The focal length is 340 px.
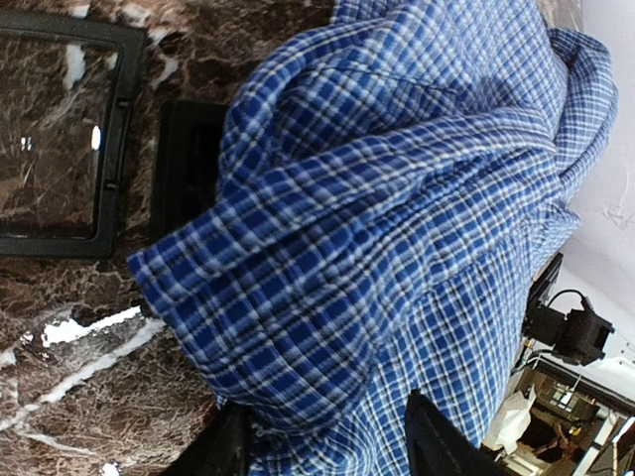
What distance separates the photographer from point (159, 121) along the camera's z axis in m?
0.097

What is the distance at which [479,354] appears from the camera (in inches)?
4.38

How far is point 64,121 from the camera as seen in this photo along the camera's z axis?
0.077 m

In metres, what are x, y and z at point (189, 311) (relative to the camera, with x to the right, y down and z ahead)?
(-0.029, 0.018, 0.074)

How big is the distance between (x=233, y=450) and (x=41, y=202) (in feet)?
0.288

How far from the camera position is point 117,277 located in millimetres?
104

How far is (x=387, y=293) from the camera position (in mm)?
88

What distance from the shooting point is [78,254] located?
0.281ft

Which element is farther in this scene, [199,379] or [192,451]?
[199,379]

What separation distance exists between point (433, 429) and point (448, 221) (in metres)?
0.061

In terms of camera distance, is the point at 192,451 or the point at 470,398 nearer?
the point at 192,451

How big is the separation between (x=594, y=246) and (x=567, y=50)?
57.4 centimetres

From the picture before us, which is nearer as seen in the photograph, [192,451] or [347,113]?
[192,451]

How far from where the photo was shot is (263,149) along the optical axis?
8.4 cm

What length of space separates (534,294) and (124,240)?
0.613 meters

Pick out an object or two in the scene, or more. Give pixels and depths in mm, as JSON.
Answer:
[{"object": "garment", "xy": [397, 198], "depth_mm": 88}]

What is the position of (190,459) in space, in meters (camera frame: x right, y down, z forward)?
(-0.025, 0.045, 0.056)

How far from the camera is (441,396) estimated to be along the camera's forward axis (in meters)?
0.113
